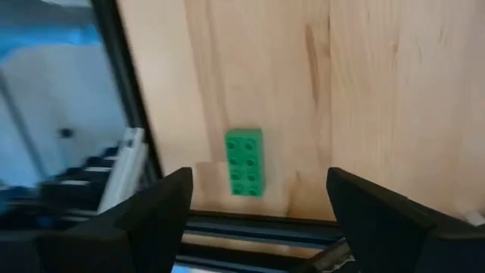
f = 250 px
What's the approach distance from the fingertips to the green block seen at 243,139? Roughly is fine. 10 cm
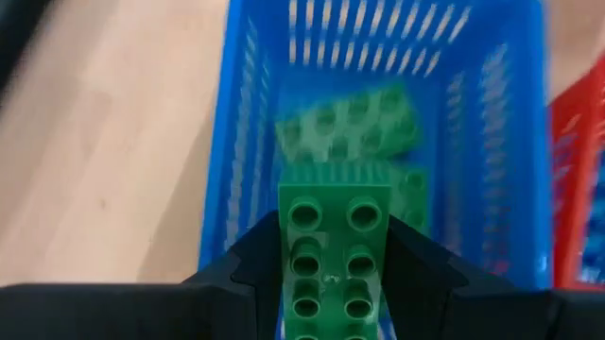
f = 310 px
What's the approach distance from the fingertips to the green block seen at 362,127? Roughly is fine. 4 cm
